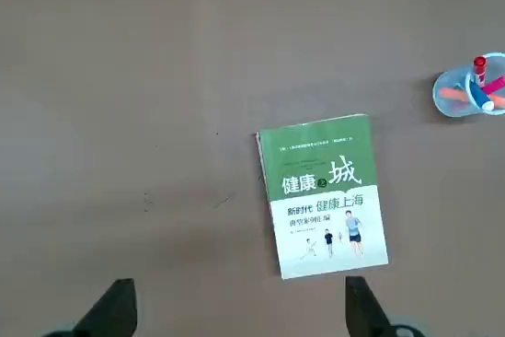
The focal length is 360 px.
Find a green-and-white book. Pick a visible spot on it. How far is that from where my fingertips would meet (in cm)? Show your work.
Where the fingertips would meet: pixel (243, 279), depth: about 15.6 cm
Green-and-white book: pixel (324, 193), depth: about 56.3 cm
Ahead = object depth - fingertip depth = 56.3 - 15.6 = 40.7 cm
Right of the fingertips: about 10.5 cm
Down from the fingertips: about 0.7 cm
Total distance = sqrt(ahead^2 + right^2 + down^2) = sqrt(40.7^2 + 10.5^2 + 0.7^2) = 42.0 cm
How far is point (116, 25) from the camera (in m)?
0.590
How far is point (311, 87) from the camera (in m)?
0.603
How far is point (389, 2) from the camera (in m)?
0.606
